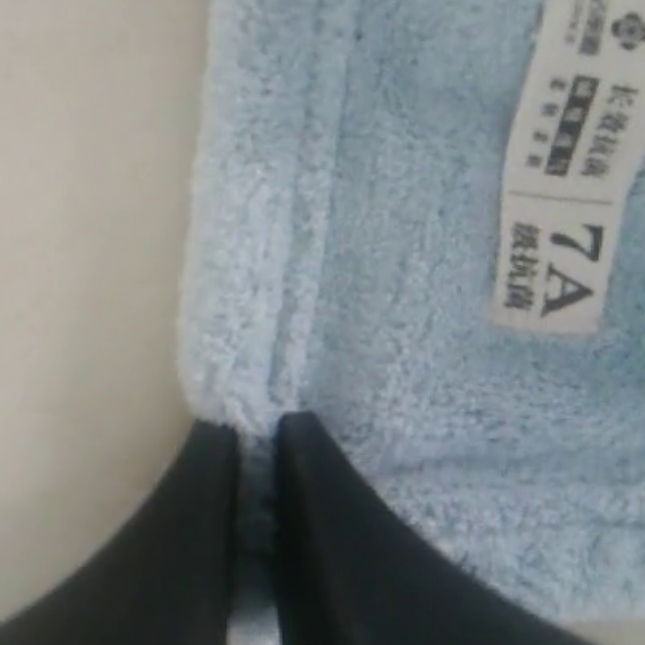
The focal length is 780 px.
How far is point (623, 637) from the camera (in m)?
0.134
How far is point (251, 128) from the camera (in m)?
0.119
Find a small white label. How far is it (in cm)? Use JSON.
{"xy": [580, 146], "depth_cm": 12.7}
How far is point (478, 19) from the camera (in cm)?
12.3
